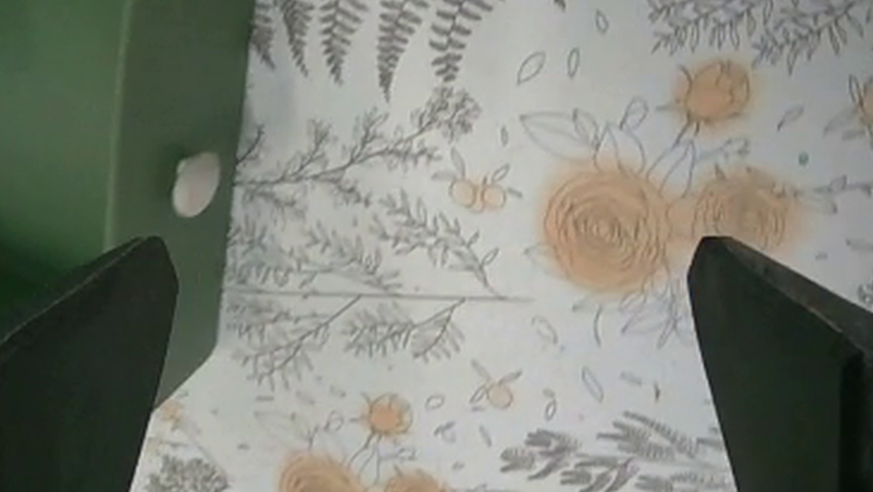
**Question:** How far sideways must you move the gripper to be aligned with the green tray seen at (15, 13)?
A. 156 millimeters left B. 156 millimeters right
**Answer:** A. 156 millimeters left

**Question:** How far is the green tray beyond where the jaws currently end, along the gripper axis?
A. 183 millimeters B. 91 millimeters
**Answer:** A. 183 millimeters

